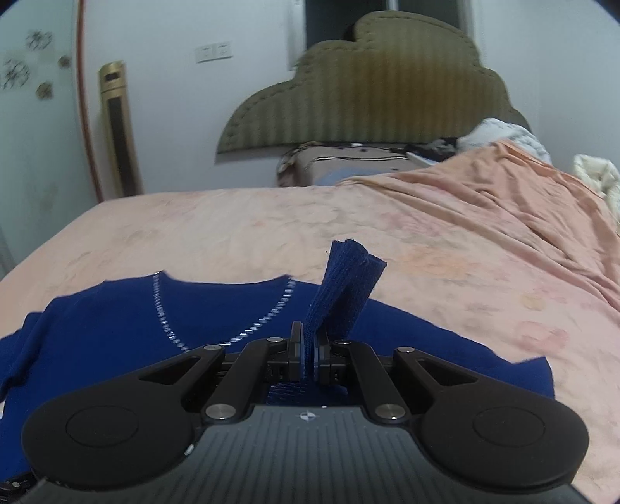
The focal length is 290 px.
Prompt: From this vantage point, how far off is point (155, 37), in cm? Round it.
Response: 96 cm or so.

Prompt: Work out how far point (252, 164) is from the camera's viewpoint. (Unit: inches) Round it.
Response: Maybe 55 in.

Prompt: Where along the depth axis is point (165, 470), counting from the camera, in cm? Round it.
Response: Around 4 cm.

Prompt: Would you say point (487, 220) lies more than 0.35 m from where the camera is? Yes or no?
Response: Yes.

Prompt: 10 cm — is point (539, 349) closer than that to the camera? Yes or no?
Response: No.

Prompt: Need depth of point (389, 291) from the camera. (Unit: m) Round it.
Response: It's about 0.33 m away.

